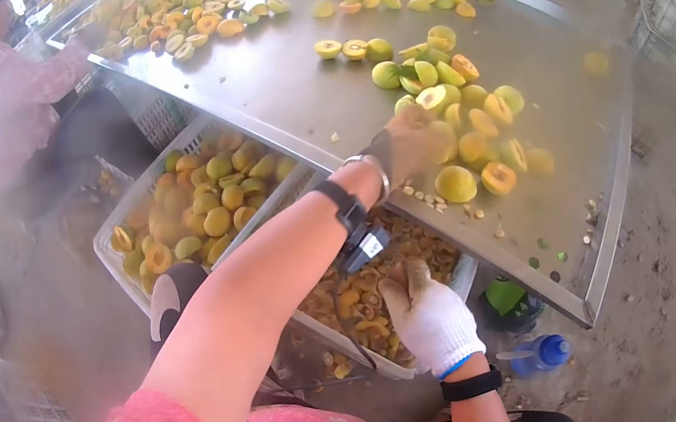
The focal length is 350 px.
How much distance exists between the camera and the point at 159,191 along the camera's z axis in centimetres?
74.7

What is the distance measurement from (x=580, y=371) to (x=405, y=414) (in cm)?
48.9

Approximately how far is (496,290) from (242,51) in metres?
0.834

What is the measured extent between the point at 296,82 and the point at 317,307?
1.539 feet

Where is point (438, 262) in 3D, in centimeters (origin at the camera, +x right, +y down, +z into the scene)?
(23.0, 11.6, 76.5)

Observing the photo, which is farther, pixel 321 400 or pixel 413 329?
pixel 321 400

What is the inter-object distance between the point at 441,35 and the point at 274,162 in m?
0.478

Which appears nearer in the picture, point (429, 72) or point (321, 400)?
point (429, 72)

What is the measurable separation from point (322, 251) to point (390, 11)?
2.612 ft

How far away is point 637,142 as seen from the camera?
104.0 centimetres

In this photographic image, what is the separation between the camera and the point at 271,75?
702 mm

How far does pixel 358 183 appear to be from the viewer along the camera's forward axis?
0.382 meters

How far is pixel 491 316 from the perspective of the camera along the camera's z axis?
0.730 m

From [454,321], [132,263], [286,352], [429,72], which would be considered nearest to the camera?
[454,321]

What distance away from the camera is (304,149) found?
1.652ft

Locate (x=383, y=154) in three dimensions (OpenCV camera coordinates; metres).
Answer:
(0.054, -0.069, 0.413)

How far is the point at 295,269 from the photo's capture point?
327 mm

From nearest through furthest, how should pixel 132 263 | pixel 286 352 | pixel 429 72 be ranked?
pixel 429 72 < pixel 132 263 < pixel 286 352

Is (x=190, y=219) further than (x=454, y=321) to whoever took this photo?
Yes

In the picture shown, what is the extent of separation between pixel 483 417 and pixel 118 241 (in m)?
0.805

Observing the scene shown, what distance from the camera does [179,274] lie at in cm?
48.6

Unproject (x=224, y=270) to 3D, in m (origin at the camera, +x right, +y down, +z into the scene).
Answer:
(-0.098, 0.049, 0.285)

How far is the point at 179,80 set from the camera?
0.717 m
